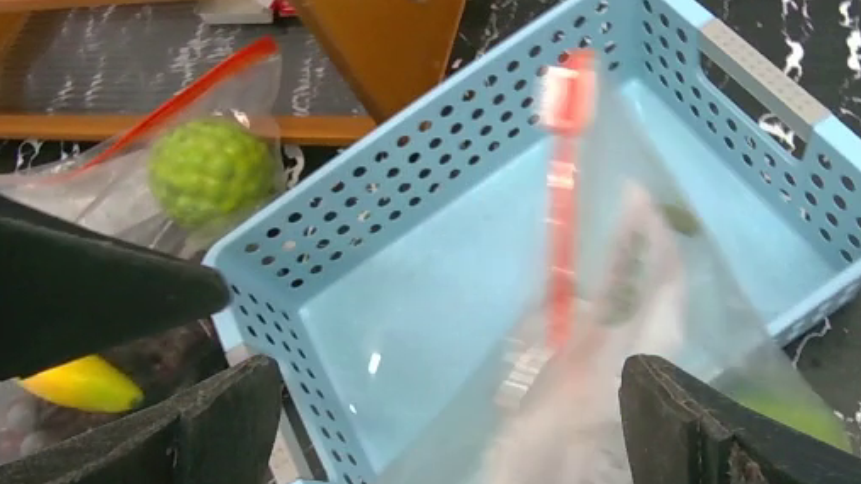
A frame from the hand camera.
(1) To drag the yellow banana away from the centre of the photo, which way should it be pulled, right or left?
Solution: Left
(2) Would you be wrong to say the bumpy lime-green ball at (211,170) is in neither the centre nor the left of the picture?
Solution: Yes
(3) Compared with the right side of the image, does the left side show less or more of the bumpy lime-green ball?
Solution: More
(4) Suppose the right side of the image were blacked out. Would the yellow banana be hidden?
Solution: No
